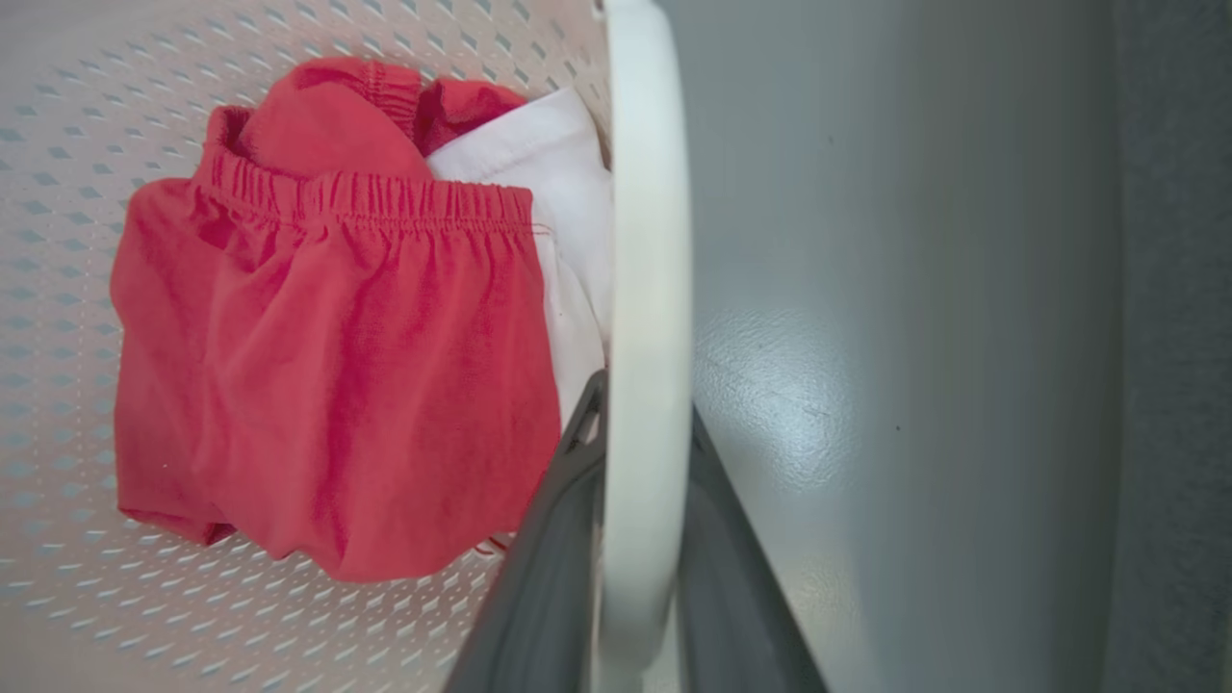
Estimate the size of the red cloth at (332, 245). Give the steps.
Physical size: about 17.0 cm
Endpoints: (329, 58), (340, 579)
Size in pixels = sqrt((340 - 329)^2 + (579 - 58)^2) = 521 px
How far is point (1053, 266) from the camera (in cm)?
18.3
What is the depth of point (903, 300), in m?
0.195
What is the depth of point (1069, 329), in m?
0.180
